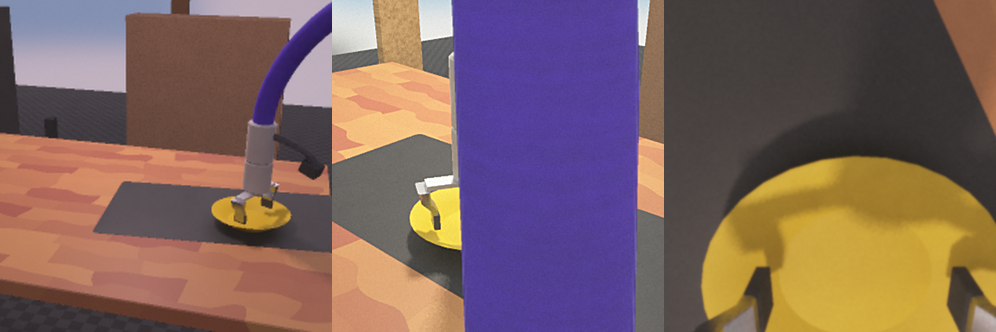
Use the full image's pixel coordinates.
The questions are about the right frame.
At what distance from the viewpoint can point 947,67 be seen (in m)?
0.12

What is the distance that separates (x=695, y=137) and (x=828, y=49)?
0.261 ft

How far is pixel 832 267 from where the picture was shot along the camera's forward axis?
0.15 metres

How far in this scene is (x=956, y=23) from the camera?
114mm

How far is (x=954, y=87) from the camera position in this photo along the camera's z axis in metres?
0.12

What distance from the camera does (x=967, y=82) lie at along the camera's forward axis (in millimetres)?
121

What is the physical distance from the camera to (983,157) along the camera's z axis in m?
0.13

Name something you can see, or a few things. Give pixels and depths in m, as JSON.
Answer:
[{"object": "plate", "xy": [856, 248], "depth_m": 0.148}]

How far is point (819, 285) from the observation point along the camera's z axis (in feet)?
0.51

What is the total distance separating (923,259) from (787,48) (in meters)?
0.13

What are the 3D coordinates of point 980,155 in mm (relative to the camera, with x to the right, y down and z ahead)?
(79, -5, 132)

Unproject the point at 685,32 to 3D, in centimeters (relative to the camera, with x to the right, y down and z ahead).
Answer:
(-6.4, -6.0, 12.1)

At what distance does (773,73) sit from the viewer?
12.4 cm
